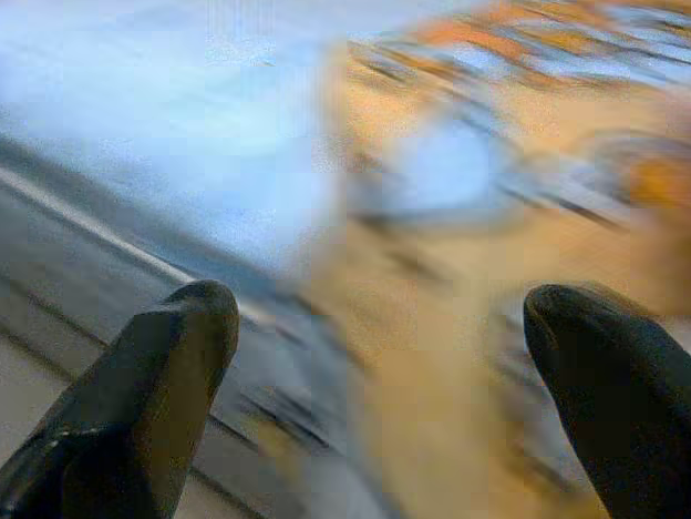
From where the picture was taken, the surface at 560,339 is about 9 cm away.
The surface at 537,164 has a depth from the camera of 26 cm.
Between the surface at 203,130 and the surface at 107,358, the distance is 33 cm.
